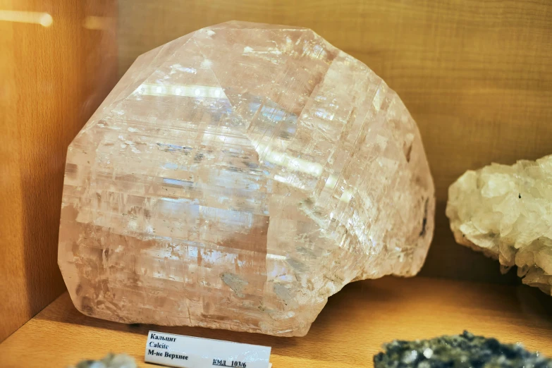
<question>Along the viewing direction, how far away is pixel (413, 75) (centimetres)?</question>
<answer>64.6 centimetres.</answer>
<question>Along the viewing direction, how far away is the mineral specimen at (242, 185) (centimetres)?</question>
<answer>50.2 centimetres.</answer>
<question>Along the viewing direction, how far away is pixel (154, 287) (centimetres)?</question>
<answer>53.0 centimetres.</answer>
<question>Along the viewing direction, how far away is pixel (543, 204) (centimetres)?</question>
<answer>55.6 centimetres.</answer>
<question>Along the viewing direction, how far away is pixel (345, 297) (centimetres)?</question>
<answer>61.9 centimetres.</answer>
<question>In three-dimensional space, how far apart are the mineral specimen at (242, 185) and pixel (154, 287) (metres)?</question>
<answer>0.098 metres.</answer>
